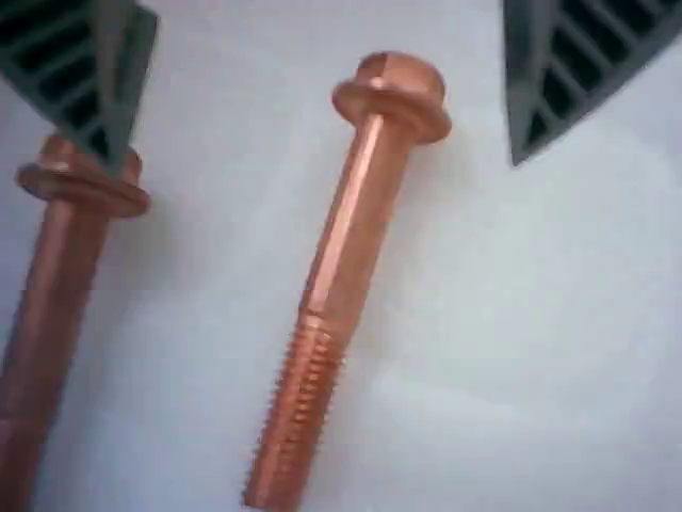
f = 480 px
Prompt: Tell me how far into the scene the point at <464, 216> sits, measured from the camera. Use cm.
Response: 19 cm

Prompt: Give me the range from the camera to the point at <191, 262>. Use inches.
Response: 8 in

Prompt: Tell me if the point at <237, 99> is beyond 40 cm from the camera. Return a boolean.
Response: false

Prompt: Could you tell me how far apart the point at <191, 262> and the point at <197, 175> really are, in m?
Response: 0.04 m

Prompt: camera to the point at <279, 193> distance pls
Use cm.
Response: 19 cm

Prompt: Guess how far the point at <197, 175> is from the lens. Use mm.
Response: 184 mm

